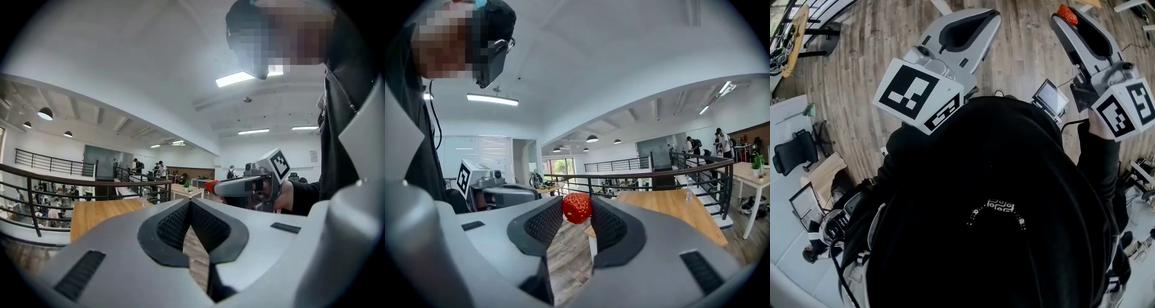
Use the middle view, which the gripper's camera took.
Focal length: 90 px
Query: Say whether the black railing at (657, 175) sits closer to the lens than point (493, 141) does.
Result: Yes.
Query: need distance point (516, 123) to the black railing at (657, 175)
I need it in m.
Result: 3.348 m.
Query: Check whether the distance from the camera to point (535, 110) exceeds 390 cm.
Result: No.
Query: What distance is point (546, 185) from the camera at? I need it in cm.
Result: 192.1 cm.
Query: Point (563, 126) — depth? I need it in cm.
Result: 209.3 cm.
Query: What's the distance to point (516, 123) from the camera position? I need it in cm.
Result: 239.3 cm.
